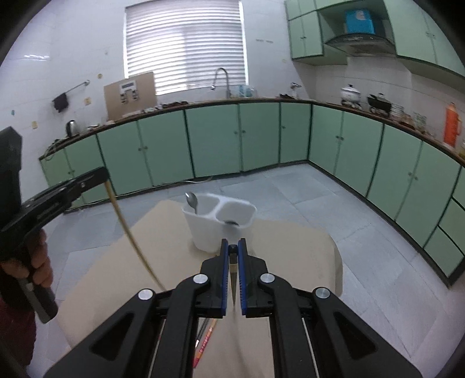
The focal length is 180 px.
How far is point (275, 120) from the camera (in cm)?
168.6
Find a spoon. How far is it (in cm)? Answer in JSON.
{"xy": [191, 200], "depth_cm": 39.1}
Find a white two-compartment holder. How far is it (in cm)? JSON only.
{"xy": [203, 229], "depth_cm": 36.9}
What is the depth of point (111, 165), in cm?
143.8
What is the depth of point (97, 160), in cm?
135.2
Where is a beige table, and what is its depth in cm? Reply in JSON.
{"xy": [290, 256], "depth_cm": 39.1}
